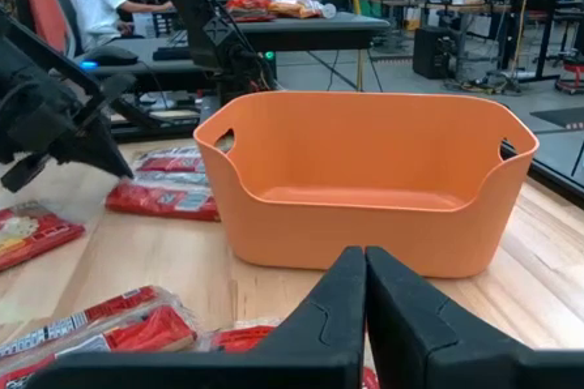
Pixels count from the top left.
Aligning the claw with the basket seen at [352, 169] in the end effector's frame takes 1 inch right and 4 inches down.
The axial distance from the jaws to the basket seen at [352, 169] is 15 inches.
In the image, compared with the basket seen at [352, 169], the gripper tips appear lower.
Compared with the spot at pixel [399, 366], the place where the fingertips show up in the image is higher.
